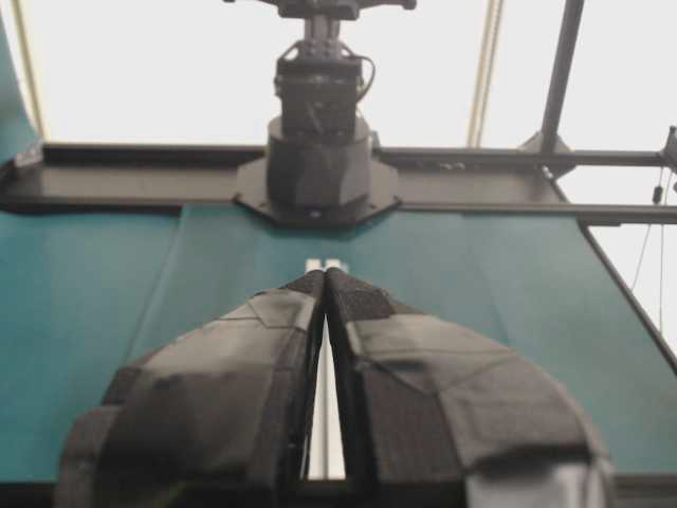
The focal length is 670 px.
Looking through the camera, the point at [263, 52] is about one hundred four centimetres away.
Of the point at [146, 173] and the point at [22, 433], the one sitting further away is the point at [146, 173].
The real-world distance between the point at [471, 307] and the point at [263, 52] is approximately sixty-six centimetres.
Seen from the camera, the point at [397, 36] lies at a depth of one hundred three centimetres.
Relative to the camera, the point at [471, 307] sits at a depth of fifty-two centimetres.
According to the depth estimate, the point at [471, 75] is one hundred seven centimetres from the camera.
